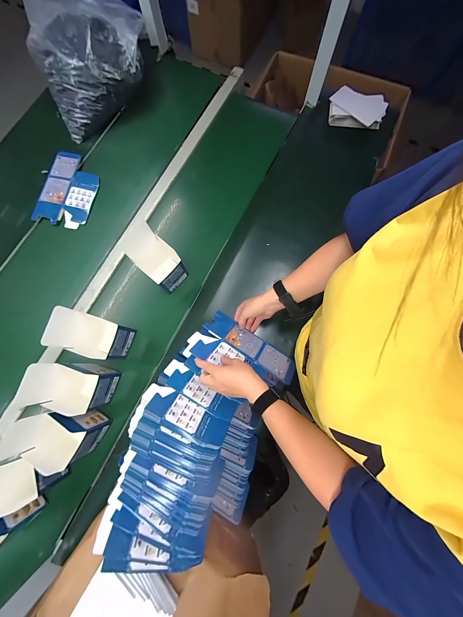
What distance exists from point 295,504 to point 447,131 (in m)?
2.456

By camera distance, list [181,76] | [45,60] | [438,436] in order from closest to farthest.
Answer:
[438,436]
[45,60]
[181,76]

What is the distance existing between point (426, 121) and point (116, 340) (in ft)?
7.338

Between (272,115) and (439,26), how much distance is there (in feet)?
4.634

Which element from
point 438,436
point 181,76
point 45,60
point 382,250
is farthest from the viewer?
point 181,76

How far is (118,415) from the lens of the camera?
22.30 inches

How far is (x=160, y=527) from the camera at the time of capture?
15.22 inches

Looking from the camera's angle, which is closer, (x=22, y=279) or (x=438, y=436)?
(x=438, y=436)

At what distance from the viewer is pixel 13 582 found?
52.9cm

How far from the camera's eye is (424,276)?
0.195 m

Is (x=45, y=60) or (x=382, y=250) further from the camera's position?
(x=45, y=60)

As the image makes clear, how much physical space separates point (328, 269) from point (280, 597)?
4.734 feet

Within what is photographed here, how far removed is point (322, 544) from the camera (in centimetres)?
104.3

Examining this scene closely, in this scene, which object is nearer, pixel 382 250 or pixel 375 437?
pixel 375 437

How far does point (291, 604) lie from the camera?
961mm

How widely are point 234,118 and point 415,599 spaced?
3.498 feet

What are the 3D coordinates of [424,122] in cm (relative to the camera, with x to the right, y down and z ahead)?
(127.6, -122.9, 148.1)

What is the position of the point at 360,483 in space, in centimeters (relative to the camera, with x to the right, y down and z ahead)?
(14.2, 19.2, 24.7)

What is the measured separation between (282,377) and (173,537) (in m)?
0.341

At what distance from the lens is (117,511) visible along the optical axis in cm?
38.2

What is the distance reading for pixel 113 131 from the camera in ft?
2.431

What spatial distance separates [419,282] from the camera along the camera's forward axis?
197mm

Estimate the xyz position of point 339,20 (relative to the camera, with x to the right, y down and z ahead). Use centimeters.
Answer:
(26.9, -71.9, 56.0)
